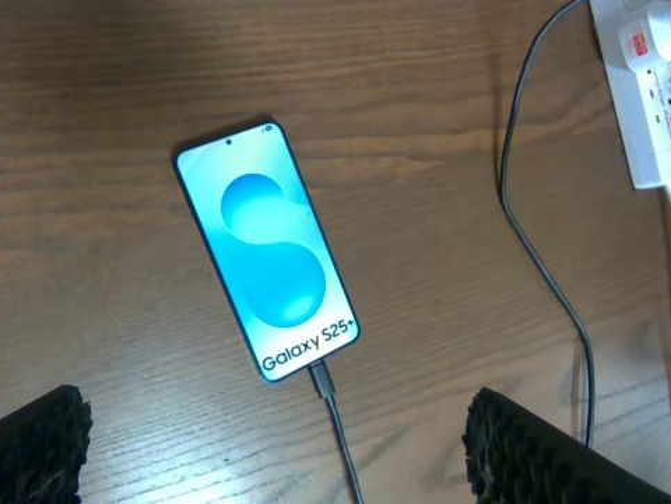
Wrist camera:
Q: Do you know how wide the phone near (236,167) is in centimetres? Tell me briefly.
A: The phone near (236,167): about 7.3 centimetres.
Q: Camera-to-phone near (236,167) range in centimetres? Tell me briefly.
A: Roughly 28.7 centimetres from the viewpoint.
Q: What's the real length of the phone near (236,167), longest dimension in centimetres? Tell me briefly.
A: Probably 15.7 centimetres.
